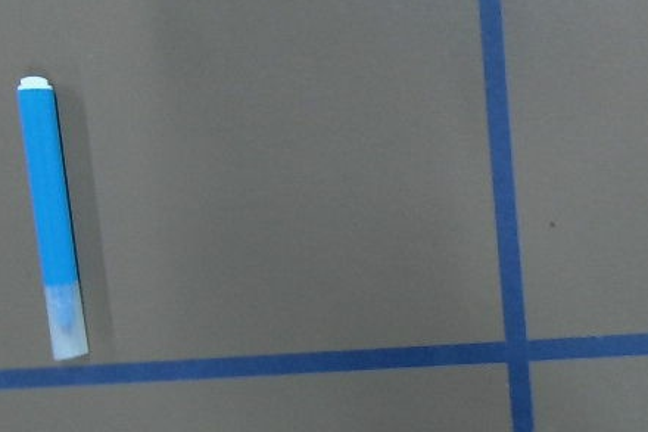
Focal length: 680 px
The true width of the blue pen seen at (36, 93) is 17 millimetres.
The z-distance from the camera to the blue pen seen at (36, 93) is 321 millimetres.
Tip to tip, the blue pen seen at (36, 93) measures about 137 millimetres.
